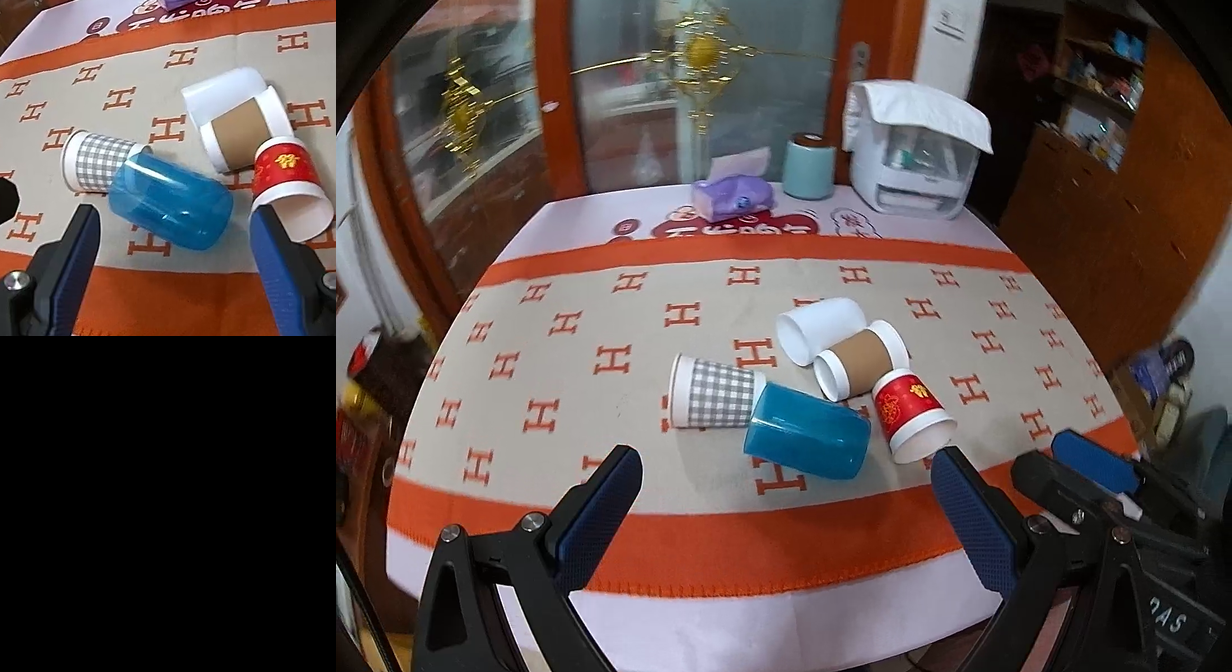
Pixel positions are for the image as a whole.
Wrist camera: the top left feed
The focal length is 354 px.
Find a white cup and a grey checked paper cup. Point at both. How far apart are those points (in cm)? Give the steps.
White cup: at (223, 90), depth ≈ 37.8 cm
Grey checked paper cup: at (99, 162), depth ≈ 35.3 cm
Gap across the image ≈ 15.0 cm
Depth gap = 37.8 - 35.3 = 2.5 cm
Distance = sqrt(gap across the image^2 + depth gap^2) = sqrt(15.0^2 + 2.5^2) = 15.2 cm
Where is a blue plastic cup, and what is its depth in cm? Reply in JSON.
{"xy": [171, 205], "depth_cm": 29.6}
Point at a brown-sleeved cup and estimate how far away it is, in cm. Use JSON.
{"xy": [243, 130], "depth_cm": 32.8}
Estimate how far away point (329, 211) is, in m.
0.258
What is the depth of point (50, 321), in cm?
7.0
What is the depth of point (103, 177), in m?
0.353
